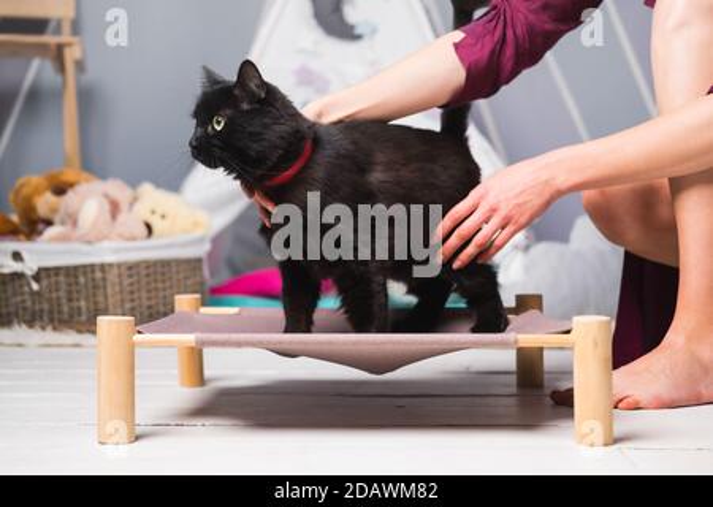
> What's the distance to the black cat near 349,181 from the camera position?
That's 6.2 feet.
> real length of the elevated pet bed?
I make the elevated pet bed about 1.9 feet.
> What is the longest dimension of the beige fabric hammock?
That's around 1.6 feet.
